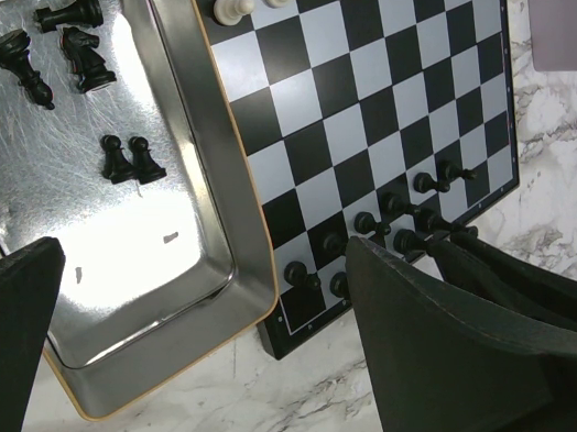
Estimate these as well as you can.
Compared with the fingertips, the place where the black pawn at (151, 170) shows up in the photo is higher.
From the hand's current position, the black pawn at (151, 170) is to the left.
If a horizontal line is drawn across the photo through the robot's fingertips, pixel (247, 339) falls below it.
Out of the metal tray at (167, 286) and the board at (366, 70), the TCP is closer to the metal tray.
